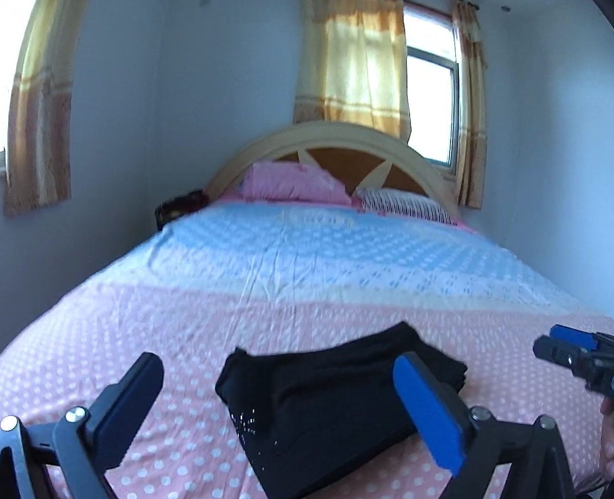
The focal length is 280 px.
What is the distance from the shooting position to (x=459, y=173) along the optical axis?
6.073 feet

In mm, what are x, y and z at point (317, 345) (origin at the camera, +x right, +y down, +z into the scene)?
(16, 139, 390)

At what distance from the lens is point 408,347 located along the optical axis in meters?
0.34

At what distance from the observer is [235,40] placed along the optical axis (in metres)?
1.59

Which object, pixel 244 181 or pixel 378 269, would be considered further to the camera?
pixel 244 181

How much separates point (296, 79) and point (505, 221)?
2.04 m

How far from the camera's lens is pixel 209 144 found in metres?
1.84

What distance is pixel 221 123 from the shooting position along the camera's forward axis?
1805mm

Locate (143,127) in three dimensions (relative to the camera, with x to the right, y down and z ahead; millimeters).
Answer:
(-1148, -925, 1629)

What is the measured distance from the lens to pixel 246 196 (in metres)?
1.52

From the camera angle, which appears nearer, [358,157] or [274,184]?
[274,184]

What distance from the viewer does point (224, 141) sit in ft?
6.06

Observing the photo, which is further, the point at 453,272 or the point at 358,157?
the point at 358,157

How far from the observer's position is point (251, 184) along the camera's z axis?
151.1 centimetres

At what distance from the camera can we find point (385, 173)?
6.193 ft

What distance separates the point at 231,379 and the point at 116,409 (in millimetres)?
209

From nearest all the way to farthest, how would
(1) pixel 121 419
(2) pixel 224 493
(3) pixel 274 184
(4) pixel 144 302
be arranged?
(1) pixel 121 419 < (2) pixel 224 493 < (4) pixel 144 302 < (3) pixel 274 184

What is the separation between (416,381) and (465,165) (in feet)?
7.26

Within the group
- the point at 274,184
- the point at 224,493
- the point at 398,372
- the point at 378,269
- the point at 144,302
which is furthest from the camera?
the point at 274,184

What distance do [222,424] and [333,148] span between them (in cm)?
184.4

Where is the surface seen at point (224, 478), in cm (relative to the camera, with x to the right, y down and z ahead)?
(-6.8, 20.1, 17.5)

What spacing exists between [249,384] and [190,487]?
121 mm

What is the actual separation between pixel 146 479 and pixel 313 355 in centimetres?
23.1
